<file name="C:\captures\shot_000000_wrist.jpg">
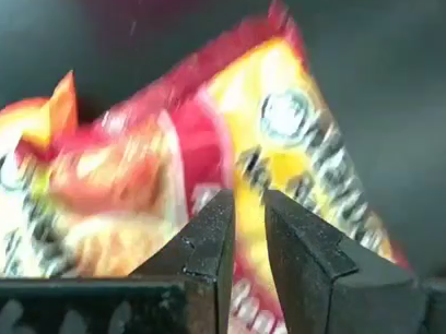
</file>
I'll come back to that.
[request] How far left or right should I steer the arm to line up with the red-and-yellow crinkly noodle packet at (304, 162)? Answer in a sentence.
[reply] In the left-right direction, the red-and-yellow crinkly noodle packet at (304, 162) is displaced from the claw by 1.8 cm right.
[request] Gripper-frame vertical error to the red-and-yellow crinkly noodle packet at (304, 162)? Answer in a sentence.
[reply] On the wrist cam picture, the red-and-yellow crinkly noodle packet at (304, 162) is away from where the fingers aim, vertically, by 0.9 cm up.
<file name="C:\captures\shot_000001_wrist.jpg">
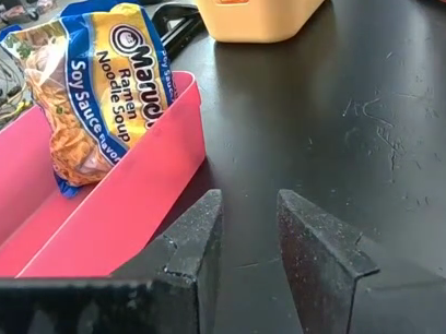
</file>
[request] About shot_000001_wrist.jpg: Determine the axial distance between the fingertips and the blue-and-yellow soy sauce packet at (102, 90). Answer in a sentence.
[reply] The forward distance from the fingertips along the approach axis to the blue-and-yellow soy sauce packet at (102, 90) is 15.3 cm.
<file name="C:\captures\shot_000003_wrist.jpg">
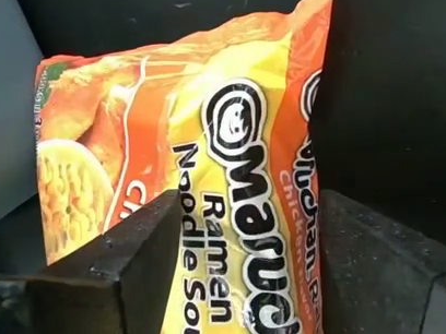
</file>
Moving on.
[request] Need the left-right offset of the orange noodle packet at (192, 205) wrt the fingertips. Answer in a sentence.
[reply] I need to move sideways to line up with the orange noodle packet at (192, 205), and the move is 1.7 cm left.
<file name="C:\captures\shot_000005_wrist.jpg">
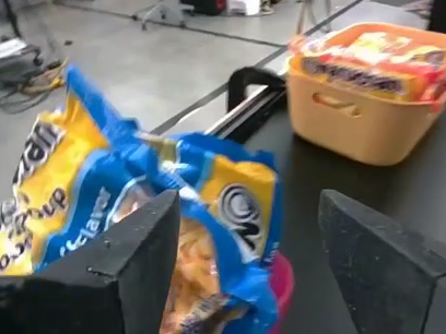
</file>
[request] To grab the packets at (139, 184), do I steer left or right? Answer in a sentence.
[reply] With the gripper as reference, the packets at (139, 184) sit to the left.
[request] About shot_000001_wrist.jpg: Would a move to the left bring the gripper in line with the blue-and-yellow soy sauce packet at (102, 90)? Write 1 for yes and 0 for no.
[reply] 1
